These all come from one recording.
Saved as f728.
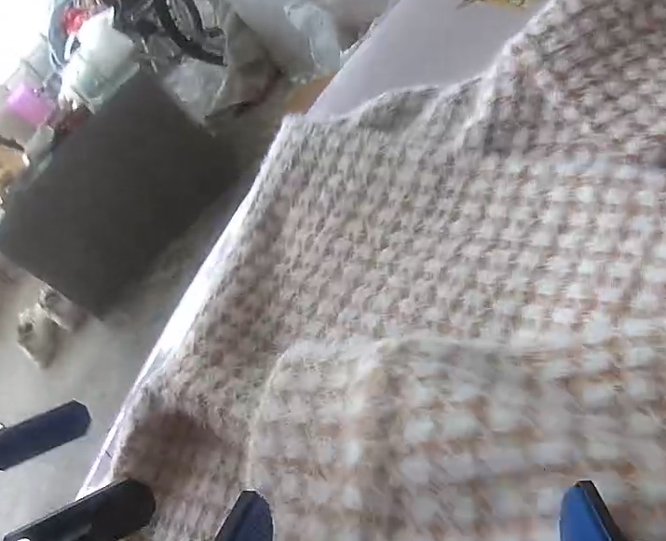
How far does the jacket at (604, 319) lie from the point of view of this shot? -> Its depth is about 17.8 cm.
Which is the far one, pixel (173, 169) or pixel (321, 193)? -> Pixel (173, 169) is further away.
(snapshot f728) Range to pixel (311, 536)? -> About 17.7 cm.
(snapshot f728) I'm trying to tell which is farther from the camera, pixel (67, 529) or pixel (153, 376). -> Pixel (153, 376) is the farther one.
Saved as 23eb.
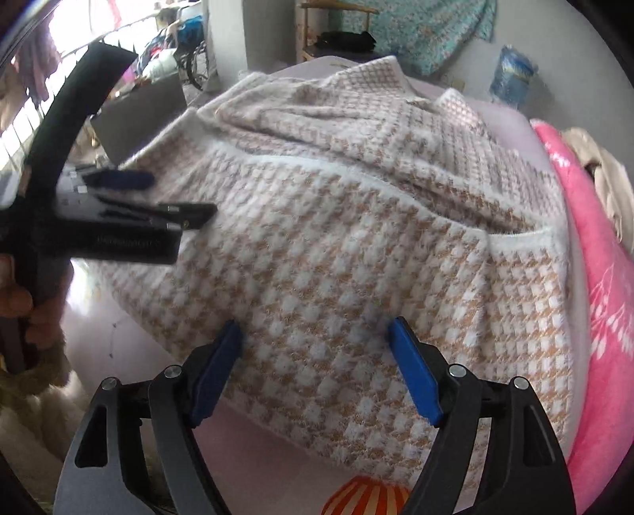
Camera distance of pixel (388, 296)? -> Approximately 11.9 cm.
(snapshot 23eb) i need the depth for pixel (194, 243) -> 13.8 cm.
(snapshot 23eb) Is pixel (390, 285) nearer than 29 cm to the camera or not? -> yes
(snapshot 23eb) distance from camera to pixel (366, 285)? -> 11.9 cm, roughly.
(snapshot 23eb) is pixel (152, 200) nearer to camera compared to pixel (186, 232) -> no
